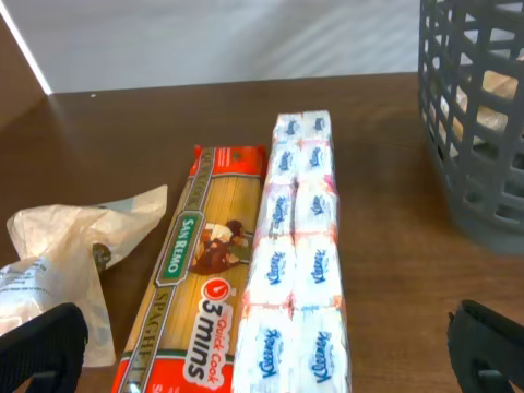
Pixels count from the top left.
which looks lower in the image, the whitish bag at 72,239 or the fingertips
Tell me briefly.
In the image, the fingertips appear lower than the whitish bag at 72,239.
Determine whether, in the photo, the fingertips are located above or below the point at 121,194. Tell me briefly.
The fingertips appear below the point at 121,194 in the photo.
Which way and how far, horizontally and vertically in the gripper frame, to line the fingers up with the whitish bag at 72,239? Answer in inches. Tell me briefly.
Move 6.4 inches to the left and 3.2 inches down.
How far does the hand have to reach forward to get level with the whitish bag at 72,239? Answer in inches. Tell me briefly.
It's 6.5 inches.
